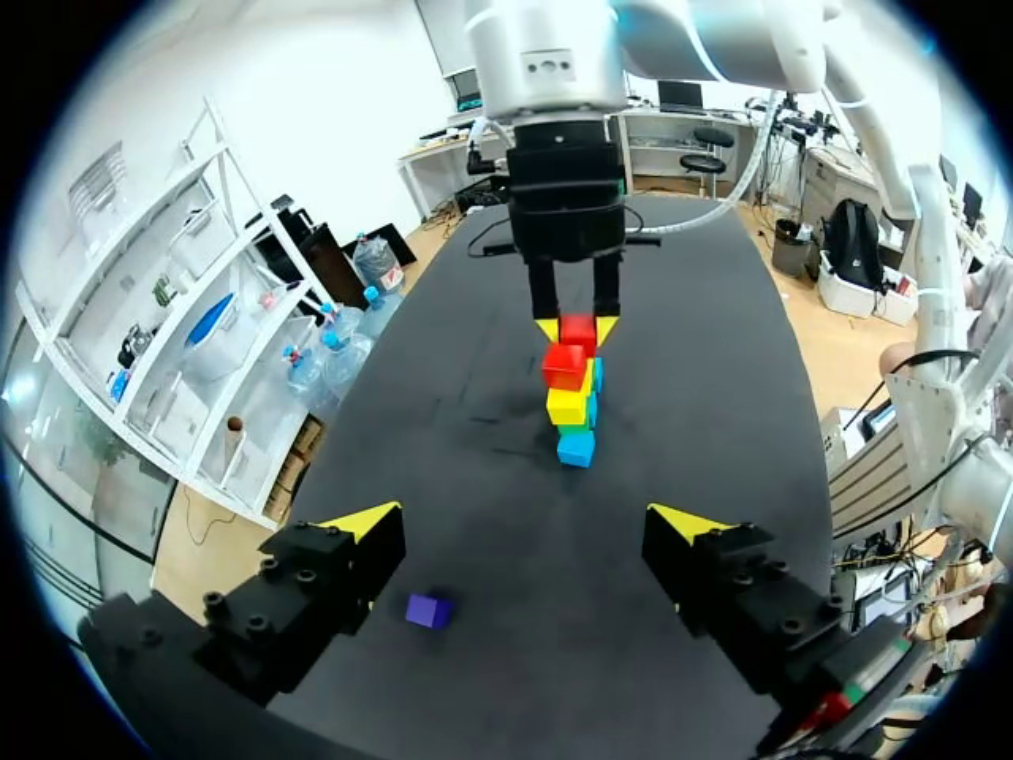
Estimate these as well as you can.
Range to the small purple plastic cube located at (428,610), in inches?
about 10 in
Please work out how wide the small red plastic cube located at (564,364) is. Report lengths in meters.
about 0.03 m
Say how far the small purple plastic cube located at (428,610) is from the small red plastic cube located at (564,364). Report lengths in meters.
about 0.26 m
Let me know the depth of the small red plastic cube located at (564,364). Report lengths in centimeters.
about 27 cm
